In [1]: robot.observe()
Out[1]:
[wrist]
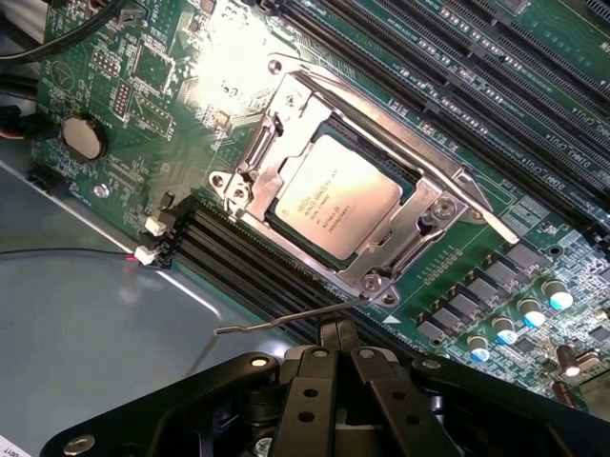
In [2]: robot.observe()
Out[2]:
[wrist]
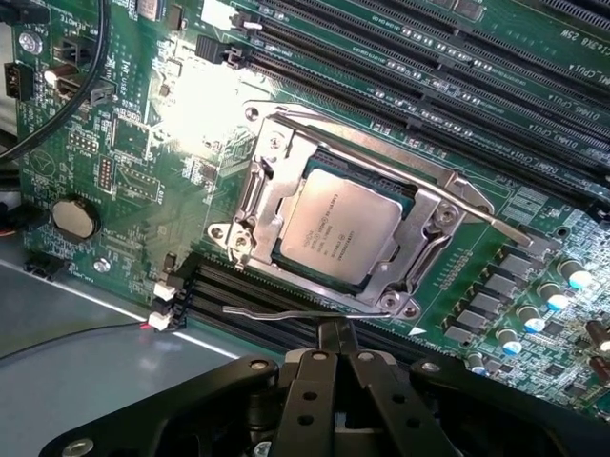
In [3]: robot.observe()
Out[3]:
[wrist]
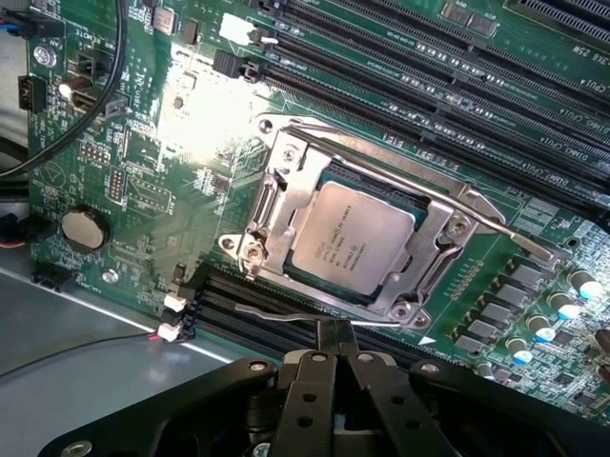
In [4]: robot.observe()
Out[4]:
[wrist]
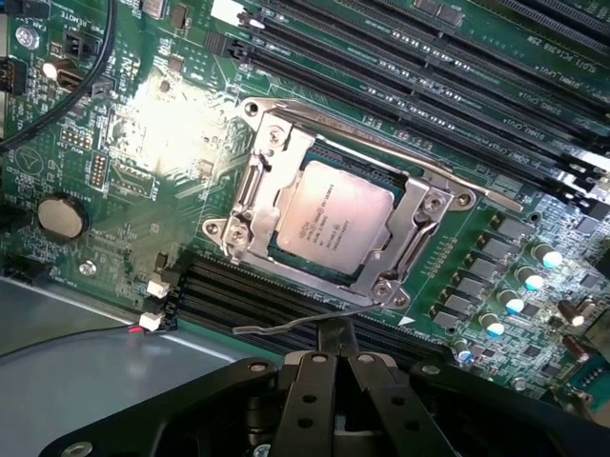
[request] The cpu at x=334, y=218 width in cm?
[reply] 4.4 cm
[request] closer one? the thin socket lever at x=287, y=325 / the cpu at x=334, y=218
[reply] the cpu
